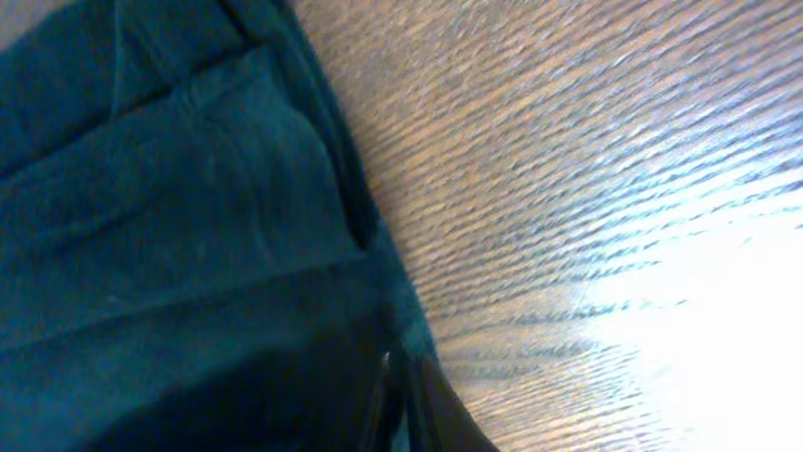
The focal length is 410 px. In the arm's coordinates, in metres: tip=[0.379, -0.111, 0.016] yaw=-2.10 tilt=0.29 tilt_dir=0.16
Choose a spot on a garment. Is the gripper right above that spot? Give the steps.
Garment: at (210, 306)
Going straight down, the gripper lands at: (412, 328)
Offset right in the image: about -0.065 m
Offset up in the image: about 0.002 m
Image right, in the arm's axes = (cos(yaw), sin(yaw)) = (cos(-2.10), sin(-2.10)) = (-0.505, -0.863)
Image up, in the arm's axes = (-sin(yaw), cos(yaw)) = (0.863, -0.505)
Move = offset right * image right + offset up * image up = -0.065 * (-0.505, -0.863) + 0.002 * (0.863, -0.505) = (0.035, 0.055) m
Goal = tip + move = (0.379, -0.111) + (0.035, 0.055) = (0.414, -0.056) m
Distance to move = sqrt(0.035^2 + 0.055^2) = 0.065 m
Lined up (within 0.02 m)? 0.065 >= 0.02, so no
